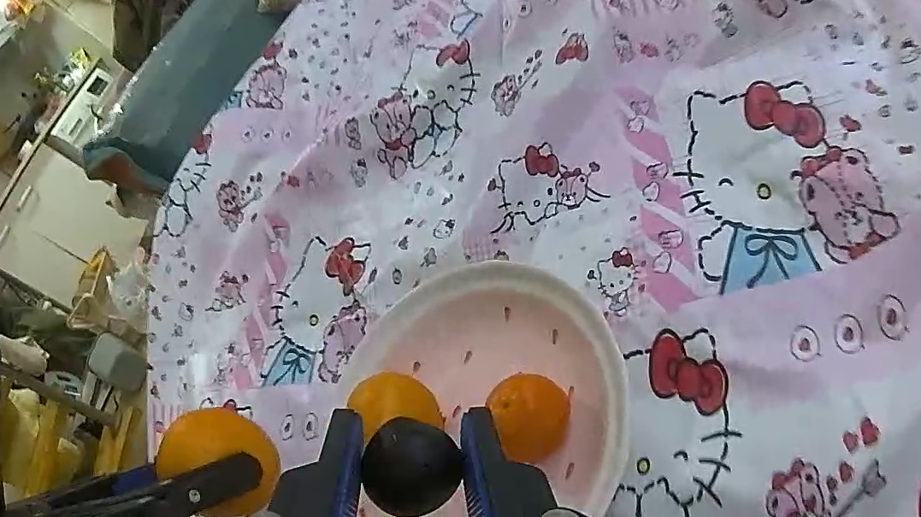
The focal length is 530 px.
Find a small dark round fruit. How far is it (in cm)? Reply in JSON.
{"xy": [411, 462], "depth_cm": 10.9}
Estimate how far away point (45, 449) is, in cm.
134.6
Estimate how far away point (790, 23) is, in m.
0.233
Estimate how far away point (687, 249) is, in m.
0.243
